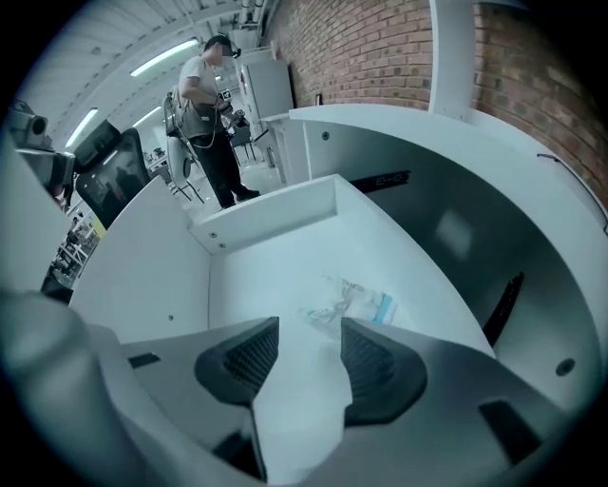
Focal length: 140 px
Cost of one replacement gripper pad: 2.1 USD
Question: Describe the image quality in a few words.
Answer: Fisheye view with dark corners, slightly soft

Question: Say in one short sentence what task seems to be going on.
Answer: The gripper seems to be reaching into an open drawer to pick up a clear plastic bag or wrapper.

Question: Can you tell if the pulled-out white drawer at 270,220 is closer to the camera than the crumpled wrapper at 357,302?
Answer: no

Question: Which object has the greater depth, the point at 221,336 or the point at 366,315? Reply in plain English.
Answer: Looking at the point at 221,336 and the point at 366,315, the one further back is the point at 366,315.

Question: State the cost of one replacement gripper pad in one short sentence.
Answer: One replacement gripper pad costs 2.1 USD.

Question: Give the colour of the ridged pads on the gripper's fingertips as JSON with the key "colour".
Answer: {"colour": "black"}

